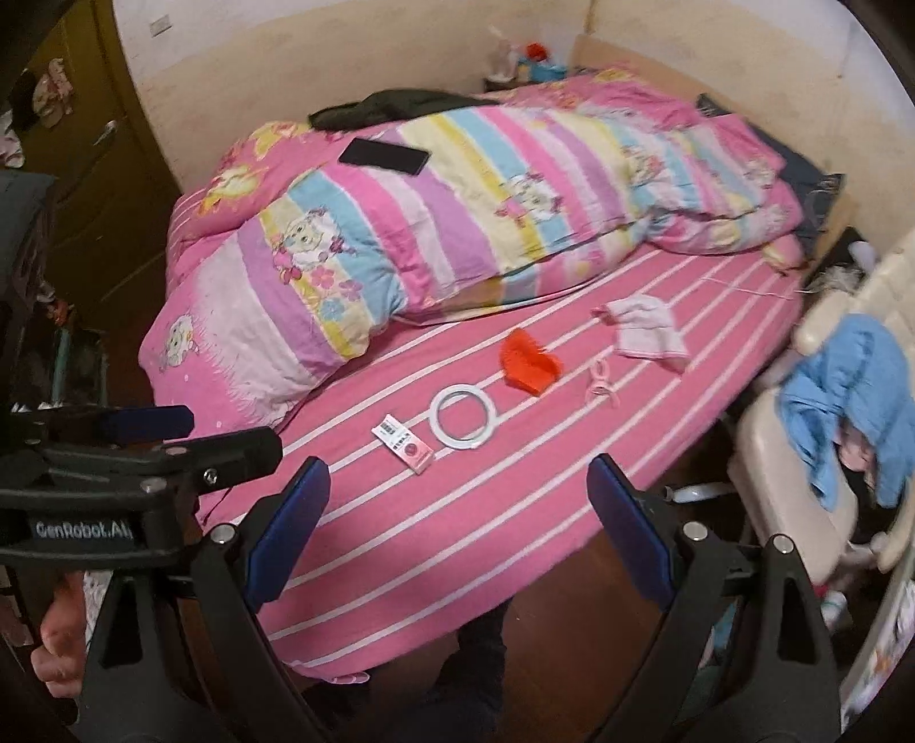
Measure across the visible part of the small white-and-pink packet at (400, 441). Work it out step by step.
True span ≈ 9.6 cm
Opposite edges: (380, 422), (428, 466)
Span in the image = sqrt((428 - 380)^2 + (466 - 422)^2) = 65 px
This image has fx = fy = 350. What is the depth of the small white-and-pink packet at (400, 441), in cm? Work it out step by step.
Distance = focal length * true span / span in the image = 350 * 9.6 / 65 = 51.7 cm
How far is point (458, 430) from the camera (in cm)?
53.0
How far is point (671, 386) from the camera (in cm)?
55.9
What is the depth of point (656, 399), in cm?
54.8
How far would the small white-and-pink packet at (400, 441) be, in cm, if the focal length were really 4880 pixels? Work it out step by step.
Distance = focal length * true span / span in the image = 4880 * 9.6 / 65 = 720.7 cm
